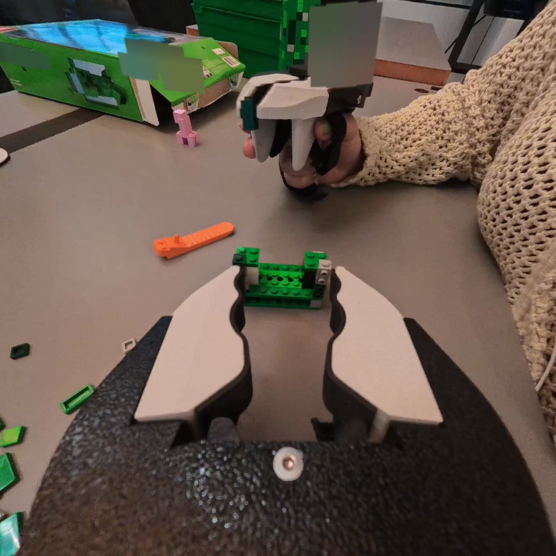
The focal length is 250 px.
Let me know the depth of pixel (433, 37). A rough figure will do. Around 42 inches.
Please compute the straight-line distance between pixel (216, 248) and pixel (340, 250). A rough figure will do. Around 5 inches.
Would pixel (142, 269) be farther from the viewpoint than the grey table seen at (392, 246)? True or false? False.
